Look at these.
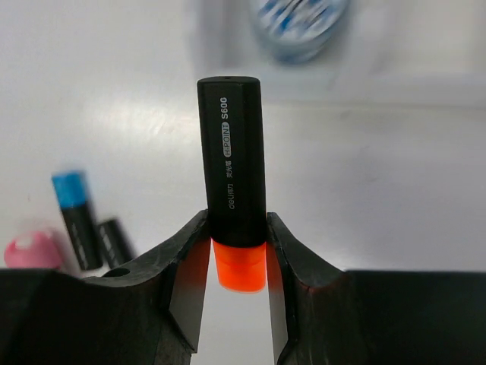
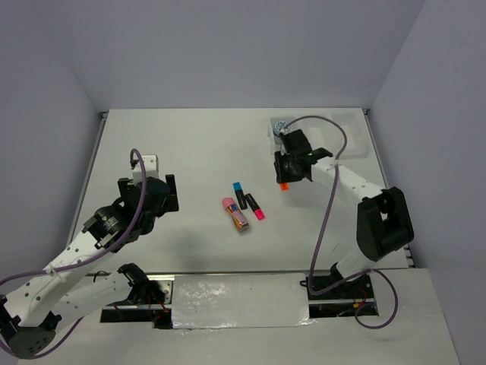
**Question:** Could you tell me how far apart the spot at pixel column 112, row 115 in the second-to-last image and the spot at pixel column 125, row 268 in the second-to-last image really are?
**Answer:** approx. 25 cm

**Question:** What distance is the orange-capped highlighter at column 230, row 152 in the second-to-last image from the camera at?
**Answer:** approx. 12 cm

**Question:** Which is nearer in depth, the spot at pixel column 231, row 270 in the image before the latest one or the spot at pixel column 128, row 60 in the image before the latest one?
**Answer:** the spot at pixel column 231, row 270 in the image before the latest one

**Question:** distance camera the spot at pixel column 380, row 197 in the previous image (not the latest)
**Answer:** approx. 28 cm

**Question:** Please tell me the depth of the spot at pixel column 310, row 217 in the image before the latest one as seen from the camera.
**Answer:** approx. 29 cm

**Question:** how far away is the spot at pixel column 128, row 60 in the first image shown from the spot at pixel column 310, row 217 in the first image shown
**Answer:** approx. 23 cm

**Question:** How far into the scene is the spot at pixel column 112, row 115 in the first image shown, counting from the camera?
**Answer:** approx. 29 cm

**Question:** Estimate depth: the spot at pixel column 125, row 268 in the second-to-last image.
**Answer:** approx. 8 cm

